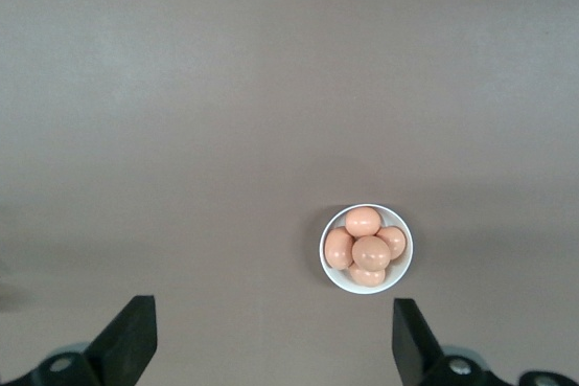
To close up the space between the gripper and the top egg, which way should the gripper move sideways?
1: left 2: right
2: right
Quick question: if the gripper goes left, does it move away from the bowl located at [398, 267]?
1: No 2: Yes
2: Yes
Moving forward 20cm, would the gripper's fingertips go farther than the top egg?
1: Yes 2: No
2: No
